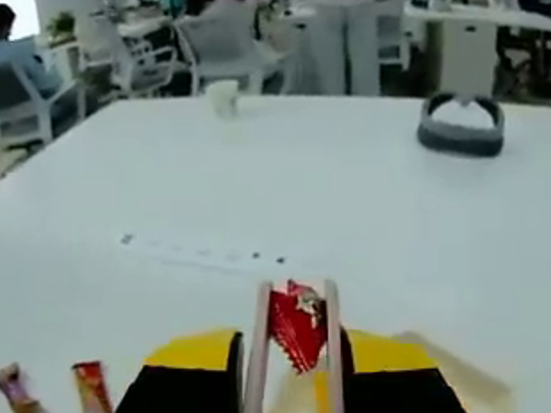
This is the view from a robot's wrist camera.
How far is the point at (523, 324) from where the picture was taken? The point at (523, 324) sits 18.3 cm from the camera.
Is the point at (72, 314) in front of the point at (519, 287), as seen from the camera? yes
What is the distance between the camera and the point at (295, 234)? The point at (295, 234) has a depth from the camera of 19.5 cm.
